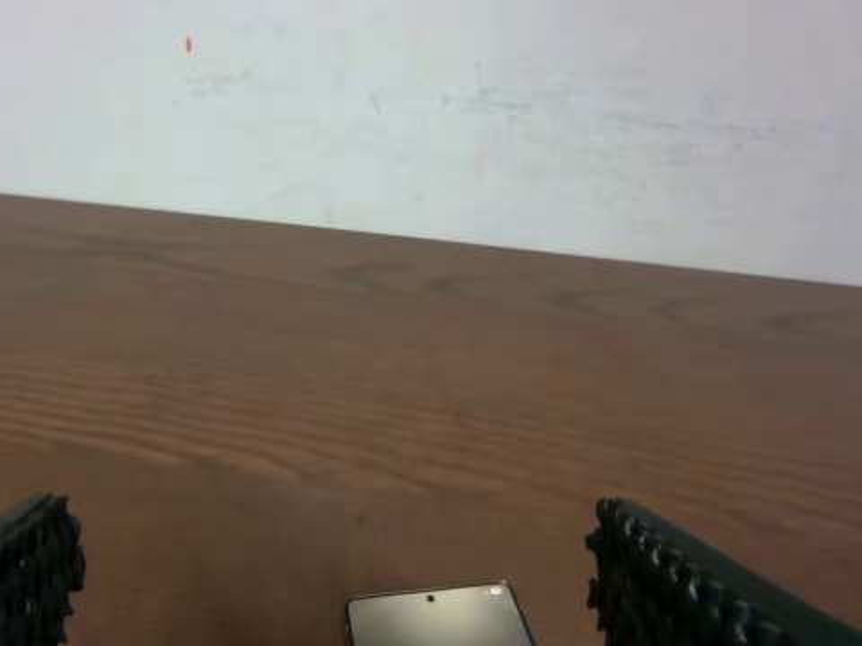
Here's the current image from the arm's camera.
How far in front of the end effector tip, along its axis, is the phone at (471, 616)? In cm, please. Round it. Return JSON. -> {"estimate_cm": 10}
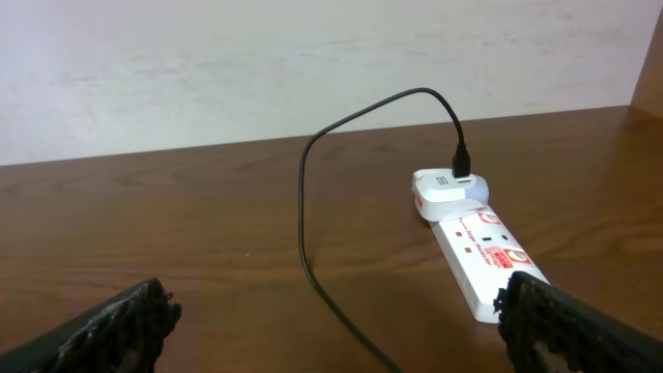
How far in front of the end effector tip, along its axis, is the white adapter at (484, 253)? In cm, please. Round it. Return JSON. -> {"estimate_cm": 17}
